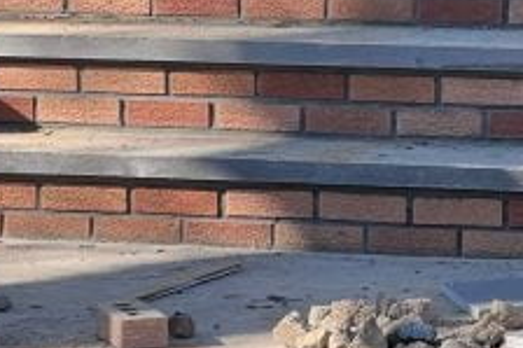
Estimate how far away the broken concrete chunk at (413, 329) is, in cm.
573.8
